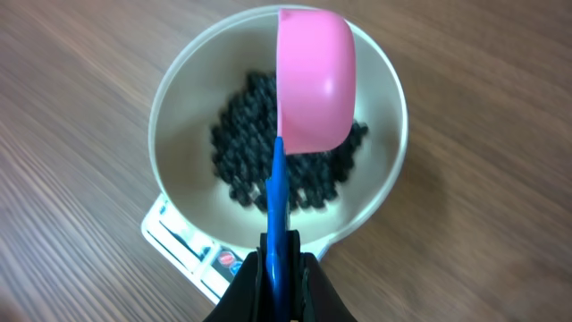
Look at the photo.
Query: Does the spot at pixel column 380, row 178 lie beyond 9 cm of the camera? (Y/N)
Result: Y.
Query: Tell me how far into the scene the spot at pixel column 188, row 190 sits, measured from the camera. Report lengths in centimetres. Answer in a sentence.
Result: Relative to the camera, the spot at pixel column 188, row 190 sits at a depth of 20.7 cm.
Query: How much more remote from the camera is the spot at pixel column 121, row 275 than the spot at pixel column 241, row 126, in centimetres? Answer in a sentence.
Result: The spot at pixel column 121, row 275 is farther from the camera than the spot at pixel column 241, row 126 by 4.2 cm.
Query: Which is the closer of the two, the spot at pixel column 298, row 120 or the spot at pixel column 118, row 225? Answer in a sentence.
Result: Between the spot at pixel column 298, row 120 and the spot at pixel column 118, row 225, the lens is nearest to the spot at pixel column 298, row 120.
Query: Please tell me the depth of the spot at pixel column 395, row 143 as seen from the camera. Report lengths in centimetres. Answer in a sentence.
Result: The range from the camera to the spot at pixel column 395, row 143 is 17.8 cm.
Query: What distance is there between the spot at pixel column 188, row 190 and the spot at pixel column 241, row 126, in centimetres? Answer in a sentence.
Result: Between the spot at pixel column 188, row 190 and the spot at pixel column 241, row 126, the distance is 7.2 cm.
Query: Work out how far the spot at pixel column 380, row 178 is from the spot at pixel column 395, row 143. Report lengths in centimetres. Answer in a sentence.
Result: The 3D distance between the spot at pixel column 380, row 178 and the spot at pixel column 395, row 143 comes to 2.3 cm.
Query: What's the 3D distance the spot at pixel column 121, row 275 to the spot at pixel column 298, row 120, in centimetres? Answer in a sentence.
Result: The straight-line distance between the spot at pixel column 121, row 275 and the spot at pixel column 298, row 120 is 26.7 cm.
